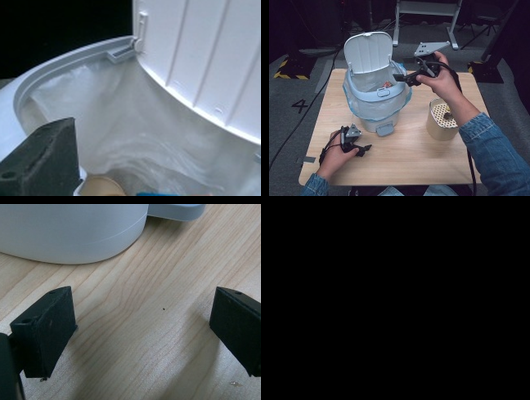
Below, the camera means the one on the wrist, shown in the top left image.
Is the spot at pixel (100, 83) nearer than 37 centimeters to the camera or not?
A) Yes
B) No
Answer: A
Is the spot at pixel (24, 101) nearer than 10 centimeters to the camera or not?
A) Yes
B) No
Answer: B
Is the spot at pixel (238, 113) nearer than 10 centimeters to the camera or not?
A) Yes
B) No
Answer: B
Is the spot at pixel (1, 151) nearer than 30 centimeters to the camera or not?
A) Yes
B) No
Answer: A
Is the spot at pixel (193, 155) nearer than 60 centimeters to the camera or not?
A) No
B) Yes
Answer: B
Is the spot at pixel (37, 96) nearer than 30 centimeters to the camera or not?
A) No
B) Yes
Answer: B
